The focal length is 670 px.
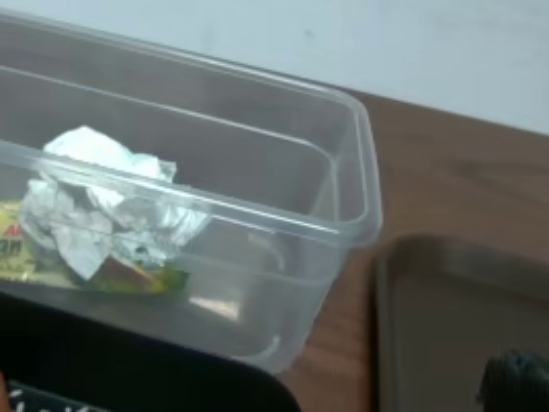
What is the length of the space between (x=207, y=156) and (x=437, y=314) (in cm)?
15.8

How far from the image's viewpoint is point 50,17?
0.599 metres

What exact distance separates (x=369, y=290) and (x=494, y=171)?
220mm

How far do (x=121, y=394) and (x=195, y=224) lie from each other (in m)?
0.078

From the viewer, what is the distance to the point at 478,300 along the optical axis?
1.384 feet

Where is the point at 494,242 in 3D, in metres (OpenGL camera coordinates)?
(0.146, -0.024, -0.481)

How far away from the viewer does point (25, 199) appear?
27.5 cm

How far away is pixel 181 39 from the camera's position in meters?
0.609

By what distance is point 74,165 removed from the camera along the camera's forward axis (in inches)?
10.32

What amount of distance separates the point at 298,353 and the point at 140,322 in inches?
3.04

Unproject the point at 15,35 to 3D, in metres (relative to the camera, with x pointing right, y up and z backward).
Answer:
(-0.149, 0.098, -0.362)

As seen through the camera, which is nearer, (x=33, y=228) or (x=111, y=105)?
(x=33, y=228)

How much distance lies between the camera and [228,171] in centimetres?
39.4

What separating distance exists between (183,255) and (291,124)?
0.123 metres

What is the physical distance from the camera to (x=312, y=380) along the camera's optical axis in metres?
0.334

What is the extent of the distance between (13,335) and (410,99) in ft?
1.499

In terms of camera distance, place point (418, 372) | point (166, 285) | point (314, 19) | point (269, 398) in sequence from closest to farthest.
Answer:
point (269, 398)
point (166, 285)
point (418, 372)
point (314, 19)

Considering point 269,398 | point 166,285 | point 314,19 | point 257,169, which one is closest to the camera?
point 269,398

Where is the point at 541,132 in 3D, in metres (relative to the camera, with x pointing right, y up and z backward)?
(0.241, 0.069, -0.647)

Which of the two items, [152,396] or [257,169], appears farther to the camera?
[257,169]

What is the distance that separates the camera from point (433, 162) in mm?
556

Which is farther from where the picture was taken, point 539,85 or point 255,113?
point 539,85

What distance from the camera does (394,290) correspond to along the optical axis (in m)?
0.408
